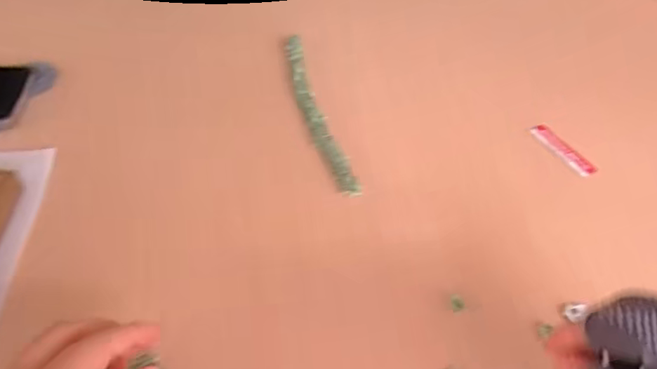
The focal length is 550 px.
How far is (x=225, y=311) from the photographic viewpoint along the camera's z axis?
0.390m

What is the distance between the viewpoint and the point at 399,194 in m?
0.473

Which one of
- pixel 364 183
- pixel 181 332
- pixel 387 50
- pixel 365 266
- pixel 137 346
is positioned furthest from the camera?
pixel 387 50

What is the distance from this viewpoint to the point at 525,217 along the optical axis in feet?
1.520

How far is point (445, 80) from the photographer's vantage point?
0.561 meters

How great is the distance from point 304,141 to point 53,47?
1.151 feet

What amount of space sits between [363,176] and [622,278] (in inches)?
8.79

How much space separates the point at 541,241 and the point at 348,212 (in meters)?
0.159

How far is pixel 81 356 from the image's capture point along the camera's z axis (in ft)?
0.894

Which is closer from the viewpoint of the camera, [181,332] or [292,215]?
[181,332]

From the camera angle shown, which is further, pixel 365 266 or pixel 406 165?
pixel 406 165

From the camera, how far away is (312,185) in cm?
47.6

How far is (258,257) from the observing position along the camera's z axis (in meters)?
0.423

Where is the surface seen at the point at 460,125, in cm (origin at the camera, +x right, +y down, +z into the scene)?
(12.5, -5.6, 52.1)

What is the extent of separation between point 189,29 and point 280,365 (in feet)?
1.616

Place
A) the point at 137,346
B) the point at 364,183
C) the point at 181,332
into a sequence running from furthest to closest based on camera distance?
the point at 364,183, the point at 181,332, the point at 137,346

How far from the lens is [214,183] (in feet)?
1.526

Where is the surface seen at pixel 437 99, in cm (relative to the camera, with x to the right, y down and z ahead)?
(10.8, -8.3, 54.1)

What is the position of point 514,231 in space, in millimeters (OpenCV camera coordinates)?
(154, 39, 455)

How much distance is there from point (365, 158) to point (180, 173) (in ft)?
0.534

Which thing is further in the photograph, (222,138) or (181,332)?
(222,138)

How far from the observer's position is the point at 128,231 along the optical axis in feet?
1.391

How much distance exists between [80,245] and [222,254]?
0.342ft
